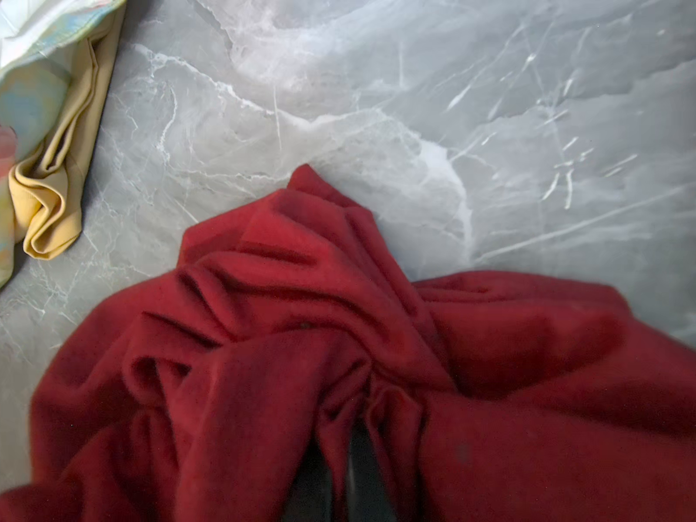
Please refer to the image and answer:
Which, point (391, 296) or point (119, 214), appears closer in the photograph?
point (391, 296)

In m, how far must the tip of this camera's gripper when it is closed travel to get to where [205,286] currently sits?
0.060

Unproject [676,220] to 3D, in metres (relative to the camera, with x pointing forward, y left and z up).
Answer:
(0.095, -0.103, 0.012)

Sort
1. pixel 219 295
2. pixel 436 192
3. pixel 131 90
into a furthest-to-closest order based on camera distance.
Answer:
1. pixel 131 90
2. pixel 436 192
3. pixel 219 295

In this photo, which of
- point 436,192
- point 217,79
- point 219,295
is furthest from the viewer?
point 217,79

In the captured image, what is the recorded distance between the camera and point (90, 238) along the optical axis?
0.674ft

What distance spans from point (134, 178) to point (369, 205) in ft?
0.564

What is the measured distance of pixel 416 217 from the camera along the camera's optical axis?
124mm

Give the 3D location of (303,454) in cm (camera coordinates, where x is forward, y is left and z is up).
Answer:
(7.0, 1.1, -4.2)

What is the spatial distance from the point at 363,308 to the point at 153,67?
0.770 feet

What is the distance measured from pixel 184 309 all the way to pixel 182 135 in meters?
0.137

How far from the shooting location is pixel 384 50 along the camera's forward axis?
0.457ft

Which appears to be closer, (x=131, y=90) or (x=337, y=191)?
(x=337, y=191)

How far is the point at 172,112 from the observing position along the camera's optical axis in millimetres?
191

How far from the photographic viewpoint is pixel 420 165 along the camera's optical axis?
0.126 m

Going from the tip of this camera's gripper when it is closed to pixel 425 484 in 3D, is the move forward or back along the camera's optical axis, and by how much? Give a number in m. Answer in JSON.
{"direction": "back", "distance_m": 0.021}

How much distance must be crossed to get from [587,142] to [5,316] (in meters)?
0.401

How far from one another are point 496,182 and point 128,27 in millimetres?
297

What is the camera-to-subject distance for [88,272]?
0.659ft

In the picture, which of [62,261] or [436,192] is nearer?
[436,192]

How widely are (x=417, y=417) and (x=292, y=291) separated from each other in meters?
0.051

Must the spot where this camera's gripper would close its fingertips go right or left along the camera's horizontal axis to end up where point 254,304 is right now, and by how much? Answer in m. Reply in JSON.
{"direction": "left", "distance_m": 0.027}

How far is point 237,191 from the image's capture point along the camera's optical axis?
0.161m

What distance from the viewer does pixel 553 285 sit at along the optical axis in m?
0.100

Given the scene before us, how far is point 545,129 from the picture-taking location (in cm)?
11.1

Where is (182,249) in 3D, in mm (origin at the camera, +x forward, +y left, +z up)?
(137, 79, 6)

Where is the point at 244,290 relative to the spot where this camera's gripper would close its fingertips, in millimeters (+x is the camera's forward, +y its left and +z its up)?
(7, 33, 38)
